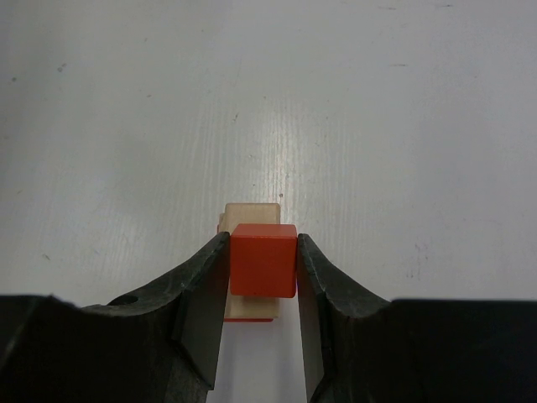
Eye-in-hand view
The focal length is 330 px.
**How far to the side of the end effector does the red roof-shaped block at <264, 259> lie?**
0.1 centimetres to the right, more or less.

